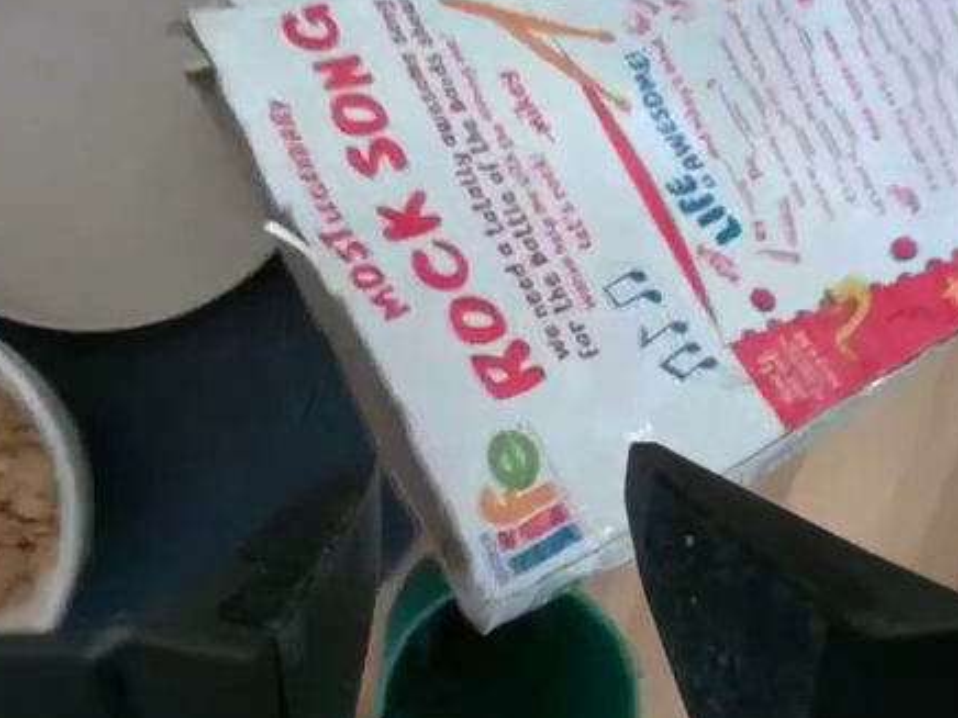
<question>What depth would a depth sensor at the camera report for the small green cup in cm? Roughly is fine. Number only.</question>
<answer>26</answer>
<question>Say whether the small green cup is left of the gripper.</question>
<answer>Nope</answer>
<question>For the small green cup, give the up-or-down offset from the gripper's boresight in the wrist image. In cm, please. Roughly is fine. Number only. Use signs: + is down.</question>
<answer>15</answer>
